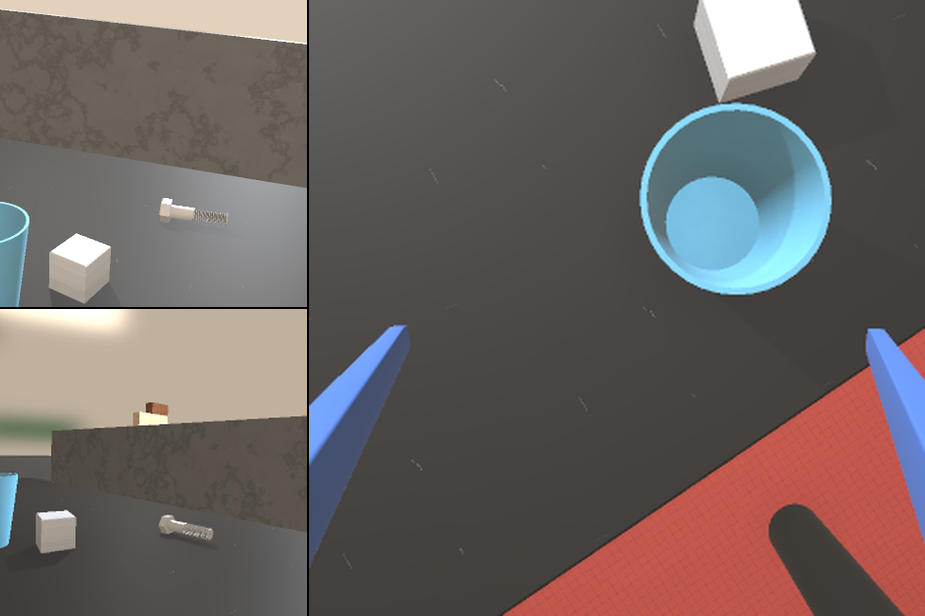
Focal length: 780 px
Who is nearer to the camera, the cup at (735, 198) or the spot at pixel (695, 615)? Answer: The cup at (735, 198).
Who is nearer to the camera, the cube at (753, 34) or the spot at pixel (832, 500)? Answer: The cube at (753, 34).
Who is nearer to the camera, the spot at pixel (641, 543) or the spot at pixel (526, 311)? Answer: The spot at pixel (526, 311).
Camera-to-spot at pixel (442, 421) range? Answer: About 46.6 centimeters.
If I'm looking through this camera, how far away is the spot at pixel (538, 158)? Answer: About 46.5 centimeters.
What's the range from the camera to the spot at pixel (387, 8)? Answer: About 46.7 centimeters.
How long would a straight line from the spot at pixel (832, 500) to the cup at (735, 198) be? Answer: About 99.6 centimeters.
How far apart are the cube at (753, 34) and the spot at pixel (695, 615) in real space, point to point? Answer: About 113.3 centimeters.
